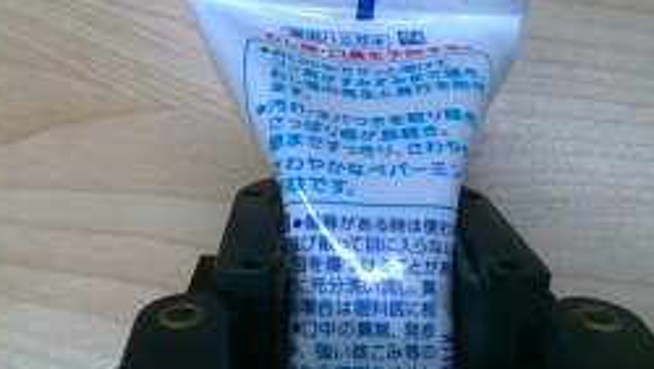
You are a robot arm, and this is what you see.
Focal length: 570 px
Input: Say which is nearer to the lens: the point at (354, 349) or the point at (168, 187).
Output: point at (354, 349)
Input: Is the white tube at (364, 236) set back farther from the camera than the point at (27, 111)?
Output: no
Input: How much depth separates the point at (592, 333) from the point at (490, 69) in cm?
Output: 2.1
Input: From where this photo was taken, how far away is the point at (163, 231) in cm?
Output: 13.6
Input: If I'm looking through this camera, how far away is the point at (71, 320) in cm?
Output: 13.4
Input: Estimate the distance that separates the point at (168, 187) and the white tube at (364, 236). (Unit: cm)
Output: 7.0
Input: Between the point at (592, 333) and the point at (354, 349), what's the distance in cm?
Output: 3.1
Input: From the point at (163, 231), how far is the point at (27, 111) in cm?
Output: 5.2
